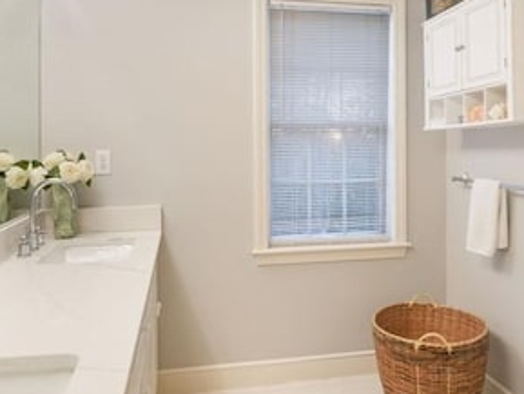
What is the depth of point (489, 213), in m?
1.977
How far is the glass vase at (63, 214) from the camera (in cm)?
198.0
